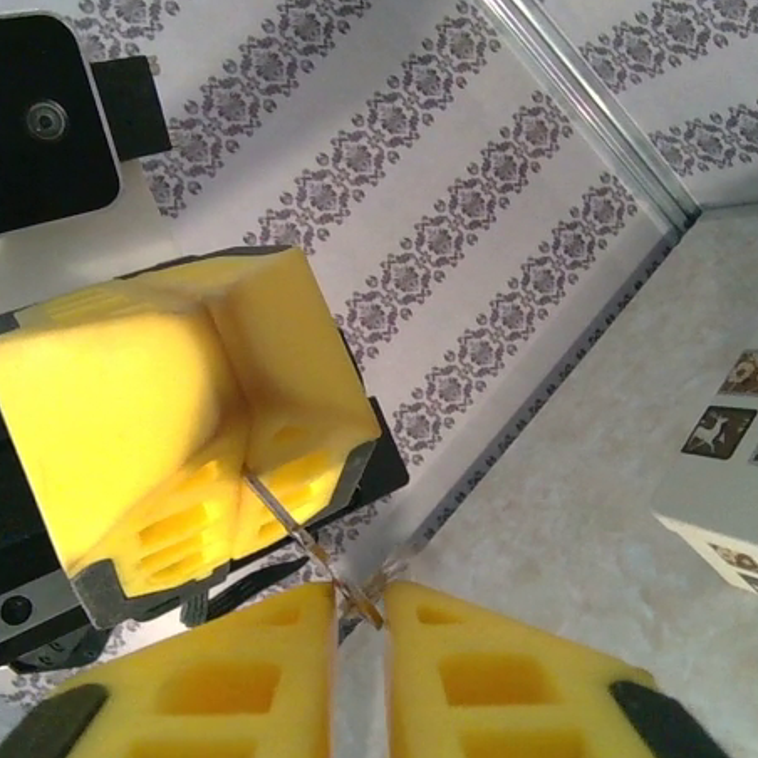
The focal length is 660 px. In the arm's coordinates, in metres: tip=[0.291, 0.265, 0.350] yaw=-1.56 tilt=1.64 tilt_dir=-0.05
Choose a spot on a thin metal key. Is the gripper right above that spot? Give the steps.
Thin metal key: at (292, 520)
Where the gripper would land: (362, 613)
Offset right in the picture ≈ -0.006 m
Offset up in the picture ≈ 0.019 m
Picture right, in the arm's axes = (cos(yaw), sin(yaw)) = (cos(-1.56), sin(-1.56)) = (0.011, -1.000)
Picture up, in the arm's axes = (-sin(yaw), cos(yaw)) = (1.000, 0.011)
Move = offset right × picture right + offset up × picture up = -0.006 × (0.011, -1.000) + 0.019 × (1.000, 0.011) = (0.019, 0.006) m
Goal = tip + move = (0.291, 0.265) + (0.019, 0.006) = (0.310, 0.271) m
Length of the move = √(0.019² + 0.006²) = 0.01992 m
Lined up (within 0.02 m)? 0.01992 < 0.02, so yes
